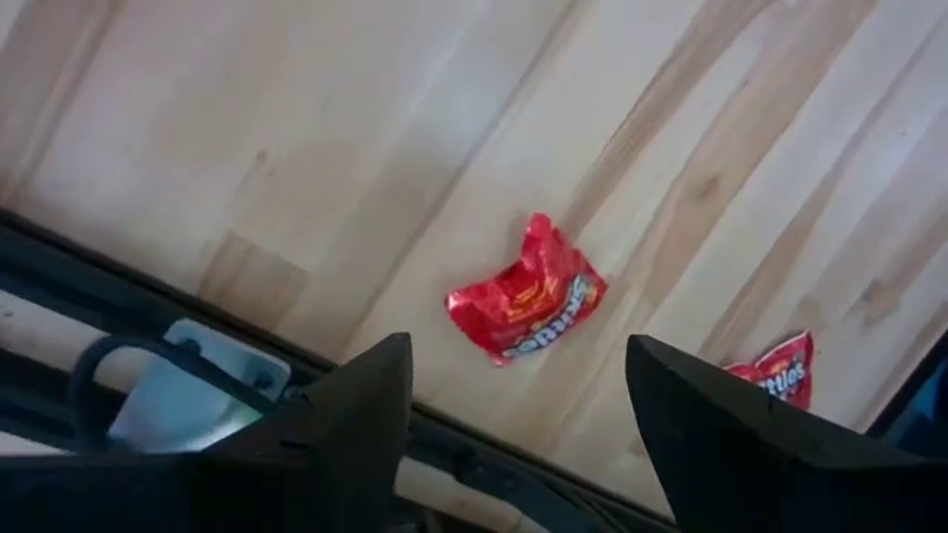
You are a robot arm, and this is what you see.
which one closer to gripper, the red candy wrapper at (x=514, y=311) or the black frame rail?
=> The red candy wrapper, it's closer.
